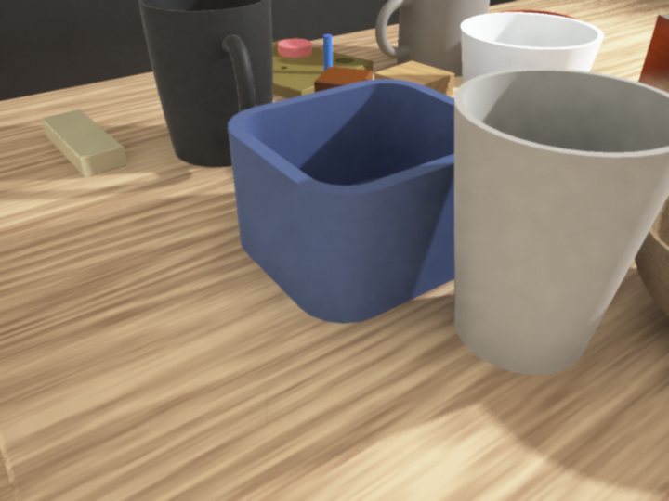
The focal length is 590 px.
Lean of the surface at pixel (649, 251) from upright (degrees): 5 deg
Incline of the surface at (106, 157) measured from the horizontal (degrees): 89 deg
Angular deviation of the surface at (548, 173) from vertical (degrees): 7 deg
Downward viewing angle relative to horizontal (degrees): 35 deg
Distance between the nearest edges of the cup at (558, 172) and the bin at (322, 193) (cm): 0.6 centimetres
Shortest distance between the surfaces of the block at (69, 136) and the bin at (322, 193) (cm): 11.9 centimetres
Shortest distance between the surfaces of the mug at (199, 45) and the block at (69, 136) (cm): 3.2 centimetres
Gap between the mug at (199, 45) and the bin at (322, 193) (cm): 3.6 centimetres
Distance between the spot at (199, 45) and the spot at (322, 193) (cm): 16.8 centimetres
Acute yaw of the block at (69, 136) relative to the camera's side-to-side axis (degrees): 52 deg
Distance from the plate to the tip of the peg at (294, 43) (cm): 0.9 centimetres
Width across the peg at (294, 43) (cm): 3.3 centimetres
